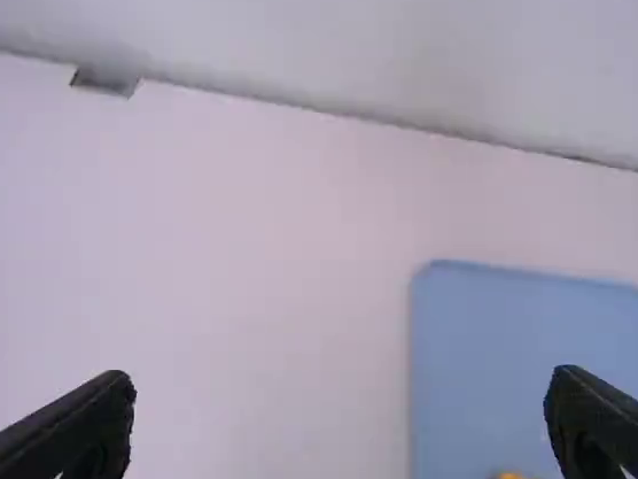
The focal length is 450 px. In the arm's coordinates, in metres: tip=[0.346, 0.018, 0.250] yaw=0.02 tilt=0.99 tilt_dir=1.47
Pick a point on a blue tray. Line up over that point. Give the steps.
Blue tray: pixel (499, 342)
Where the gripper would land: (275, 463)
Error right in the image ≈ 0.203 m
Error up in the image ≈ 0.103 m
Image right, in the arm's axes = (cos(yaw), sin(yaw)) = (cos(0.02), sin(0.02)) = (1.000, 0.020)
Image up, in the arm's axes = (-sin(yaw), cos(yaw)) = (-0.020, 1.000)
Move = error right · image right + error up · image up = 0.203 · (1.000, 0.020) + 0.103 · (-0.020, 1.000) = (0.201, 0.107) m
Target = tip + move = (0.346, 0.018) + (0.201, 0.107) = (0.547, 0.125) m
Distance to move = √(0.201² + 0.107²) = 0.228 m
Lined up already (within 0.02 m)? 0.228 ≥ 0.02, so no
